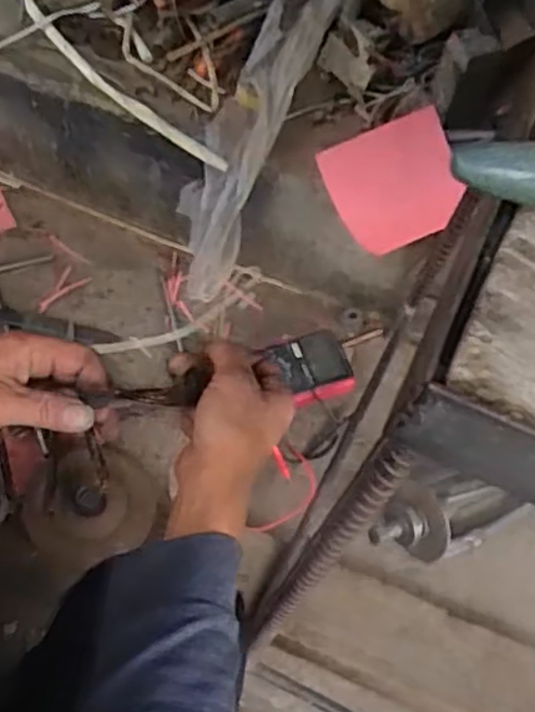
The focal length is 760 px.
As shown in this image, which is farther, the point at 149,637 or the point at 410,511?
the point at 410,511

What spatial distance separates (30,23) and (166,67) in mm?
207

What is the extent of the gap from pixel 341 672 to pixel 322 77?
0.767m

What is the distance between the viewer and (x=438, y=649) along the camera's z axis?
778mm

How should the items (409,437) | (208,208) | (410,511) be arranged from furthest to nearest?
(208,208) → (410,511) → (409,437)

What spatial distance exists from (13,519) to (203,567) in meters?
0.473

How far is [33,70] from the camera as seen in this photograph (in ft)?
3.397

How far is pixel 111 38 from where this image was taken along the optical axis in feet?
3.512

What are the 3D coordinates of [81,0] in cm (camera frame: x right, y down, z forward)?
(-26.2, -49.3, 110.1)

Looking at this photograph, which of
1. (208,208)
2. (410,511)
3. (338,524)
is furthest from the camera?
(208,208)

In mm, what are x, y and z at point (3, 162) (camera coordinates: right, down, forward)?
(-409, -297, 1181)

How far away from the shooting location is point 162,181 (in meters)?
1.059

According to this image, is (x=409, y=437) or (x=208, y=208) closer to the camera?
(x=409, y=437)

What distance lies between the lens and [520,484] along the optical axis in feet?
0.912

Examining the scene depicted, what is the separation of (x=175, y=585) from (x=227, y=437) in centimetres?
10.8

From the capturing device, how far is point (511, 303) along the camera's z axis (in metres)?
0.287

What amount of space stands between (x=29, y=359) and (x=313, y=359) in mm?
525

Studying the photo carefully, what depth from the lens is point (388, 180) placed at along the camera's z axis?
0.931 meters

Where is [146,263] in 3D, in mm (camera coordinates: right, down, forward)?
(-176, -132, 1113)

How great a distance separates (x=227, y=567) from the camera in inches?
17.74

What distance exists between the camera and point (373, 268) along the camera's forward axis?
1036mm

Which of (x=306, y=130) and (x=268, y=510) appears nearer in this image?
(x=268, y=510)

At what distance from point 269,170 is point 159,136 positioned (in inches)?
5.87
